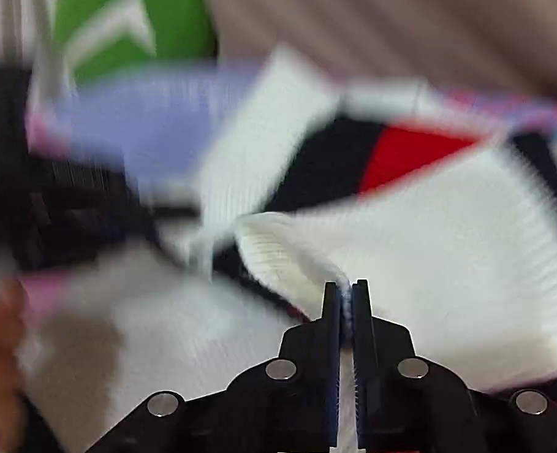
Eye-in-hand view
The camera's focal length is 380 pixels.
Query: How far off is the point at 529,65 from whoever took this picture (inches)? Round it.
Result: Approx. 9 in
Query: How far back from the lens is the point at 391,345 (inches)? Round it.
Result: Approx. 3 in
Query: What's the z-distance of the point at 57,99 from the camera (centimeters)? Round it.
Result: Approx. 70 cm
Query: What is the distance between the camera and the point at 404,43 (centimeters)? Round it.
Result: Approx. 34 cm
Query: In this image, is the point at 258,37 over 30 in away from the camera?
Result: No
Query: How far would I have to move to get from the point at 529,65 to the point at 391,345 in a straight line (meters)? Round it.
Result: Approx. 0.28 m
